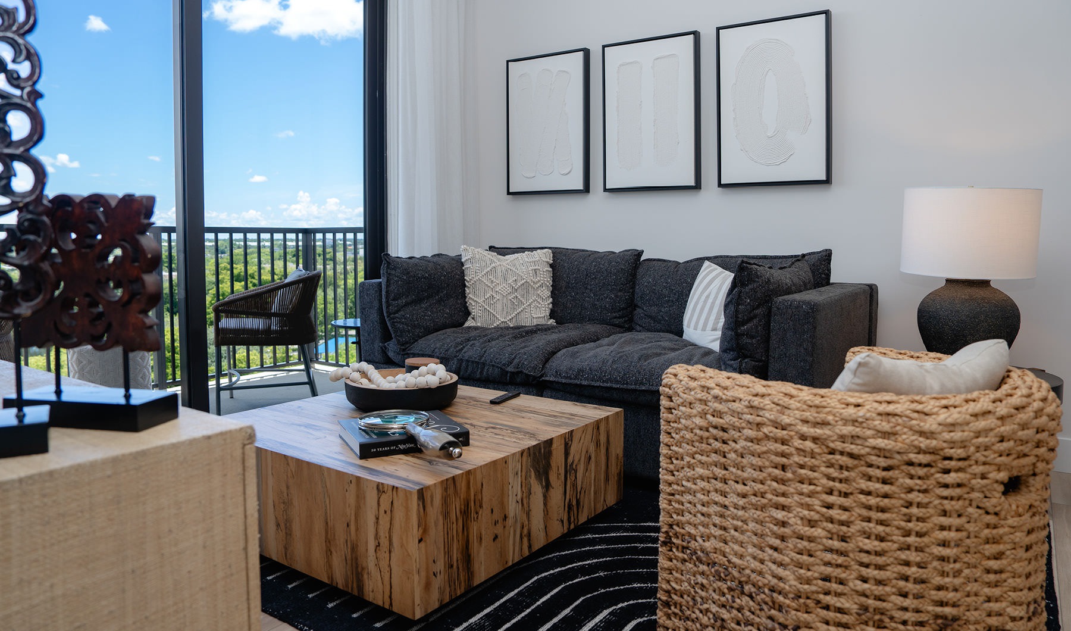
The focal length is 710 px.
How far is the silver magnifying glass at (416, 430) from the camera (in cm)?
190.1
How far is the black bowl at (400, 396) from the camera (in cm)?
219.1
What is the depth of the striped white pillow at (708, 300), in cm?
310.5
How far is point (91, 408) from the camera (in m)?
0.932
